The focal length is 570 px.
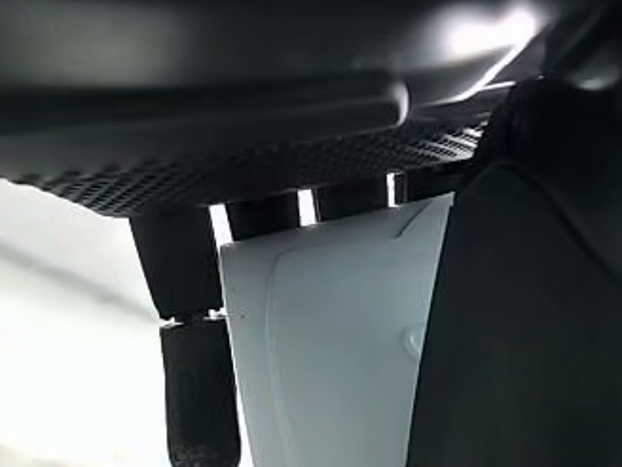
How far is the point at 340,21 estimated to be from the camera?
0.176 feet

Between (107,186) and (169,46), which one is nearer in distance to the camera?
(169,46)

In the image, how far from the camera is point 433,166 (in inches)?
3.94

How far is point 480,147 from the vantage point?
65mm

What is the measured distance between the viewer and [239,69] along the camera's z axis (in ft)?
0.187

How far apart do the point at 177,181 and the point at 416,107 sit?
4.3 centimetres

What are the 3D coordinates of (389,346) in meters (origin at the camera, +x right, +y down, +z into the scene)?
(0.015, 0.021, 0.106)

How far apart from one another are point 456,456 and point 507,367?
0.016 metres

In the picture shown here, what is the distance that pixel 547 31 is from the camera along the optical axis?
0.183ft

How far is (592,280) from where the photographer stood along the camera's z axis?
0.171ft

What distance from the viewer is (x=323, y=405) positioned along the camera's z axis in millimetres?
106

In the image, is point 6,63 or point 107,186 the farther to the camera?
point 107,186

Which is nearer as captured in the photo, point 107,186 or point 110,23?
point 110,23

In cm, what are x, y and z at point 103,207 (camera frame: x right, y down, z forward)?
(-3.5, -0.4, 9.7)

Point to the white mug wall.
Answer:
[325,431]

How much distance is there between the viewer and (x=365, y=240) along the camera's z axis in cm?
11.1

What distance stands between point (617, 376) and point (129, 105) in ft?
0.177

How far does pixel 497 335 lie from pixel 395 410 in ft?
0.152
